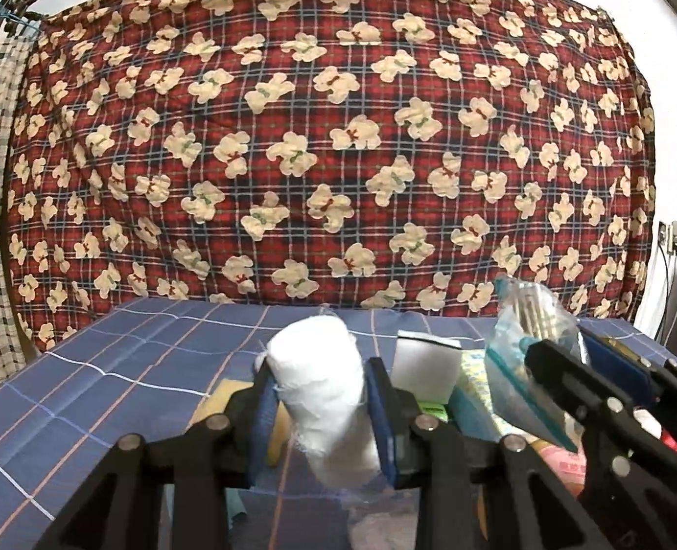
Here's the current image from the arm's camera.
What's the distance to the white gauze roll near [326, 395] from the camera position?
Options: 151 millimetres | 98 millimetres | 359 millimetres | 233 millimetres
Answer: 98 millimetres
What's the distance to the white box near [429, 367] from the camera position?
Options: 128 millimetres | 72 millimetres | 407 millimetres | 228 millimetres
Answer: 228 millimetres
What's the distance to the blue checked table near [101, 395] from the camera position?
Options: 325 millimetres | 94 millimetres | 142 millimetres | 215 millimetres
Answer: 215 millimetres
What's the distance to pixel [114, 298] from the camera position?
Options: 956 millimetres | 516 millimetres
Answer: 516 millimetres
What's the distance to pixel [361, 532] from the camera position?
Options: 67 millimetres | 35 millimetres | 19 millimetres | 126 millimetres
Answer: 126 millimetres
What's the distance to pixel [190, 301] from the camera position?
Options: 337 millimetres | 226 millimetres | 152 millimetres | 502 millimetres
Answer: 502 millimetres
